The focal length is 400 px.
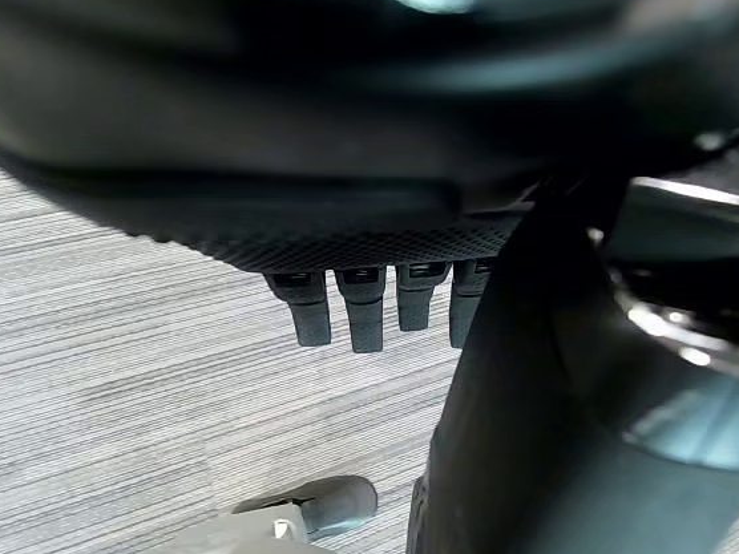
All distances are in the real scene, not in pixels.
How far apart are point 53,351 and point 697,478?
59.7 centimetres

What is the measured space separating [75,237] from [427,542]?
0.562 metres

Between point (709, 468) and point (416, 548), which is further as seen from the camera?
point (416, 548)

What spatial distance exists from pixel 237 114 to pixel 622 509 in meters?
0.073

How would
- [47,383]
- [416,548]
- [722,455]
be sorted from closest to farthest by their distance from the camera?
[722,455], [416,548], [47,383]

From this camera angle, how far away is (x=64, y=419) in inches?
18.64

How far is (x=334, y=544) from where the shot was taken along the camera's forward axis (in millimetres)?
509

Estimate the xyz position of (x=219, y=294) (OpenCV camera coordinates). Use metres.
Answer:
(-0.194, 0.023, 0.532)

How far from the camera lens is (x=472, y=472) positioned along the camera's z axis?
6.8 centimetres

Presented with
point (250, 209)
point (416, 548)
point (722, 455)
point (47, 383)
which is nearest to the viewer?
point (722, 455)

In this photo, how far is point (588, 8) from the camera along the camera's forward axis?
4.6 cm

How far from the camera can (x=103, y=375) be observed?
0.480 meters

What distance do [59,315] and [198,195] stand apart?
1.772 feet

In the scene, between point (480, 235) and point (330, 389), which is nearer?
point (480, 235)

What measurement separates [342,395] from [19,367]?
0.374 meters

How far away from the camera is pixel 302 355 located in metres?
0.541

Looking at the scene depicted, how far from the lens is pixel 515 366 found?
60 mm

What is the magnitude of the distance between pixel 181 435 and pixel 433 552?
493mm

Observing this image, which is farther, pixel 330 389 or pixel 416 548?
pixel 330 389

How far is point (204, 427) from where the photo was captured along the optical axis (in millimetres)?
495

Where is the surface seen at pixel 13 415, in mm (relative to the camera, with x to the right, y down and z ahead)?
(-405, 158, 466)

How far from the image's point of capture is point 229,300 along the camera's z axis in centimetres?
53.3

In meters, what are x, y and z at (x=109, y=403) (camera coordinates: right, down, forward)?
(-0.304, 0.148, 0.477)
